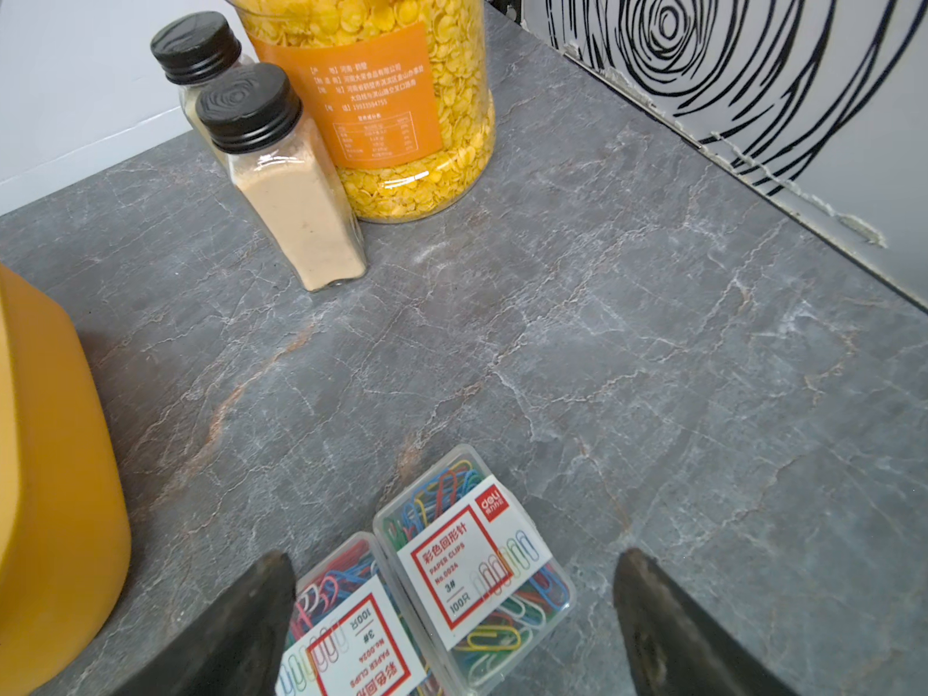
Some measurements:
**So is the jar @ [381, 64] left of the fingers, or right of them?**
Left.

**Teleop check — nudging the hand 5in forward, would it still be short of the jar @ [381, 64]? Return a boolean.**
True

